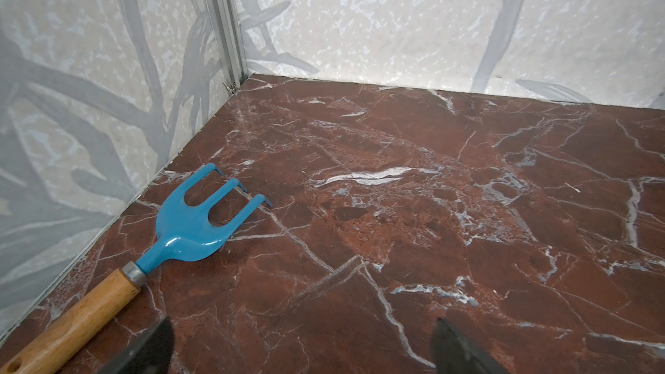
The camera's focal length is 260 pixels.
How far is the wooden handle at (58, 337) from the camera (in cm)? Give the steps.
Physical size ~ 2.2 cm
Edge pixels: (49, 326), (73, 354)
Size in pixels = sqrt((73 - 49)**2 + (354 - 326)**2) = 37 px
Distance from the camera = focal length * physical size / size in pixels = 260 * 2.2 / 37 = 15.5 cm
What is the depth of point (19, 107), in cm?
21.7
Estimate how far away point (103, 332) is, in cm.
17.7
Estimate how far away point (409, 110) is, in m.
0.338
